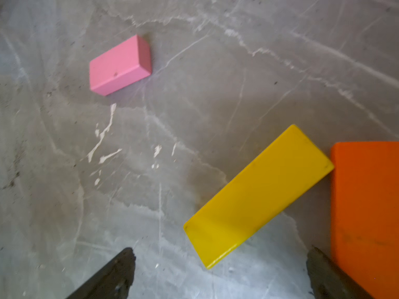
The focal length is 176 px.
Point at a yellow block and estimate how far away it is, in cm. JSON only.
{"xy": [257, 196], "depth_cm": 9.3}
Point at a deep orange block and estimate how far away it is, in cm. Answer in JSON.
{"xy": [372, 206], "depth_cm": 8.0}
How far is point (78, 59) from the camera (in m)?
0.20
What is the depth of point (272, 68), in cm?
12.1
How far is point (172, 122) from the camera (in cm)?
14.7
